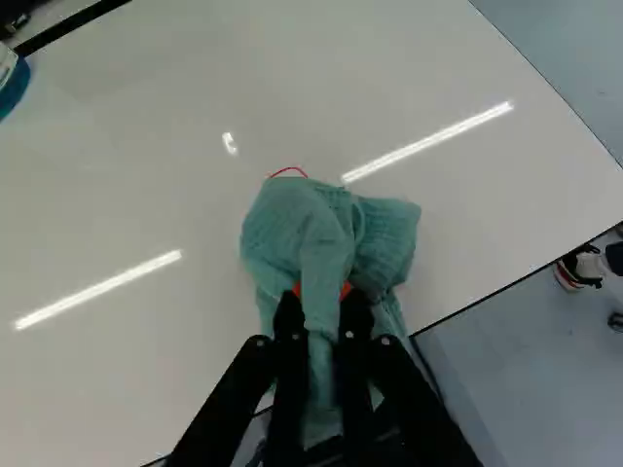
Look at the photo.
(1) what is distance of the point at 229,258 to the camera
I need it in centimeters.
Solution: In camera coordinates, the point at 229,258 has a depth of 24 centimeters.
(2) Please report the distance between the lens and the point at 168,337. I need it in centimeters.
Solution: Looking through the camera, the point at 168,337 is about 22 centimeters away.
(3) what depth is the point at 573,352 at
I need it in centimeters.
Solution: Relative to the camera, the point at 573,352 sits at a depth of 85 centimeters.
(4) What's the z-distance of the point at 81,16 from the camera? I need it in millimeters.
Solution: From the viewpoint of this photo, the point at 81,16 is 345 millimeters away.
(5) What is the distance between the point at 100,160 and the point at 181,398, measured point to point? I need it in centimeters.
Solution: The distance separating the point at 100,160 and the point at 181,398 is roughly 29 centimeters.
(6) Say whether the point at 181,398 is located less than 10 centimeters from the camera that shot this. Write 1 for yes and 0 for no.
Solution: 0
